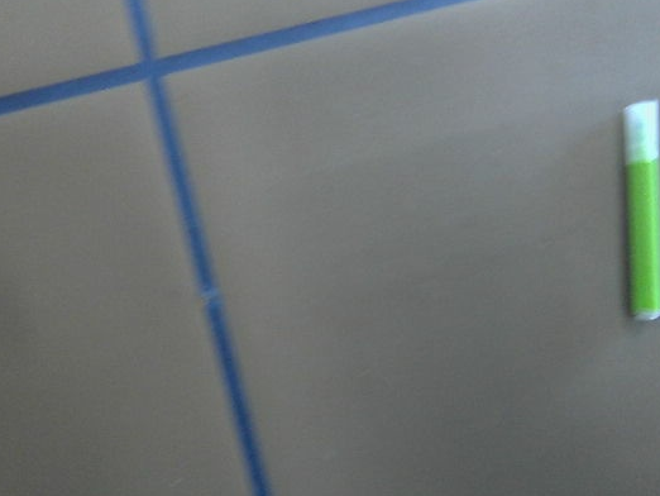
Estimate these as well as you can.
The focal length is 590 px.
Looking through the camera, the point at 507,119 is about 366 mm away.
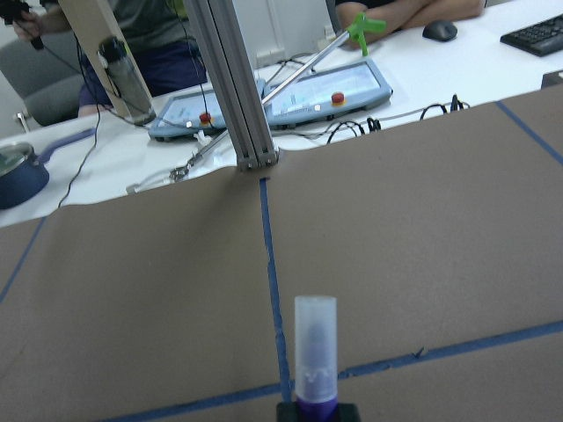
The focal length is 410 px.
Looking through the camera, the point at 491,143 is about 595 mm away.
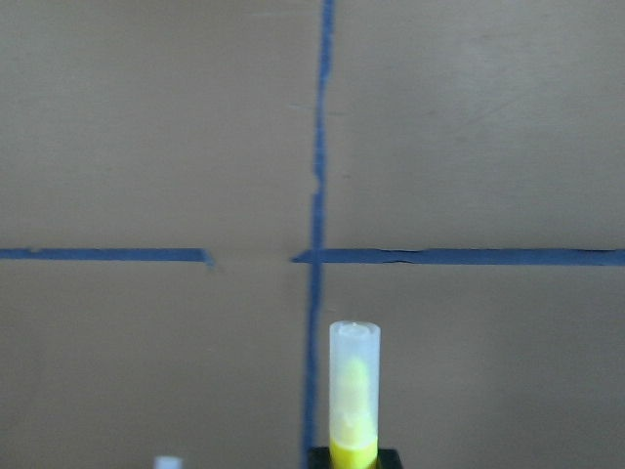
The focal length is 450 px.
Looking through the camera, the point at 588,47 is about 295 mm away.
